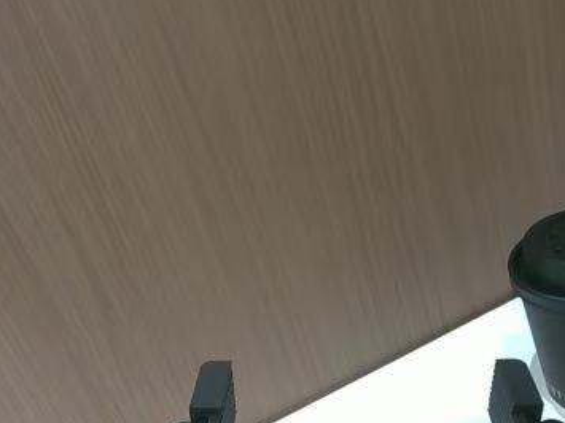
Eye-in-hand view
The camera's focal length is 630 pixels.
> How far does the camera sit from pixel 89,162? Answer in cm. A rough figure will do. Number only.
35
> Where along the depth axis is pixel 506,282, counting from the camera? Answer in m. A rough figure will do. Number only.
0.47
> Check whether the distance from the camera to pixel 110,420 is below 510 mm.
Yes
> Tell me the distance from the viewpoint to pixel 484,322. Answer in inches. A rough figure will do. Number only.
18
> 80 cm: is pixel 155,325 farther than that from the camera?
No
